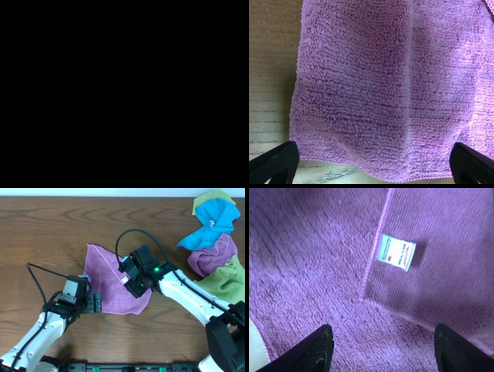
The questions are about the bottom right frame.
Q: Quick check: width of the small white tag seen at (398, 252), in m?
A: 0.029 meters
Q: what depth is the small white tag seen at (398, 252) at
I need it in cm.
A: The small white tag seen at (398, 252) sits about 14.9 centimeters away.
